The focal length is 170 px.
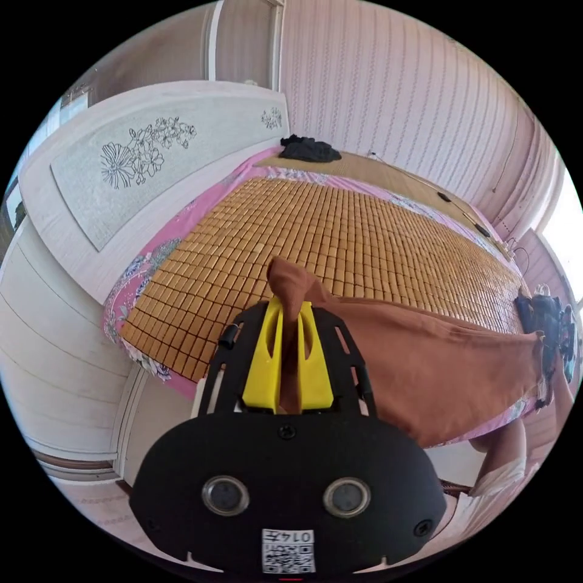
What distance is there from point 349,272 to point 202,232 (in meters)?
0.431

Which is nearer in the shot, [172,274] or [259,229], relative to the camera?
[172,274]

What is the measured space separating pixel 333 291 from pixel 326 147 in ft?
4.474

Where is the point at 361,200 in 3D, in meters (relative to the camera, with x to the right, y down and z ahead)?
(0.283, -0.406, 0.613)

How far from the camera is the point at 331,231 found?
472 millimetres

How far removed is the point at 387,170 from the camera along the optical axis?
101.8cm

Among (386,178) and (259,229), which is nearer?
(259,229)

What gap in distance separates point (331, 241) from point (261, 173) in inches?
23.93

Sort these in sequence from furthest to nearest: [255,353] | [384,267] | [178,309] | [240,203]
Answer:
[240,203]
[384,267]
[178,309]
[255,353]

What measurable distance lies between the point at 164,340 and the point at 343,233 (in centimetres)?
52.0

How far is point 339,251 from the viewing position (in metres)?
0.426

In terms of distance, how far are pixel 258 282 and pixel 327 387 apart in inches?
12.39

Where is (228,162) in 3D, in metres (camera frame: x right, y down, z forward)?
(-0.332, -0.684, 0.668)

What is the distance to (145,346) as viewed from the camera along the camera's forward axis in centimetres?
26.4

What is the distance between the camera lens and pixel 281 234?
44.9 cm

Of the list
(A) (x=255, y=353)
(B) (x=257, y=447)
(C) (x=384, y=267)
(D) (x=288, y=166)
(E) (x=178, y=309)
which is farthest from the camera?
(D) (x=288, y=166)

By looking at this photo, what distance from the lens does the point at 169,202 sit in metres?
0.456

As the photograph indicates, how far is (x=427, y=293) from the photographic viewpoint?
37.1cm

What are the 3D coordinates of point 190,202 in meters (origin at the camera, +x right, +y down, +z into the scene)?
(-0.416, -0.379, 0.547)

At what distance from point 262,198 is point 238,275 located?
37.1cm

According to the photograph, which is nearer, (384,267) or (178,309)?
(178,309)

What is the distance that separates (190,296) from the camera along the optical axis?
12.89 inches

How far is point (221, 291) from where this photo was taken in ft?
1.118
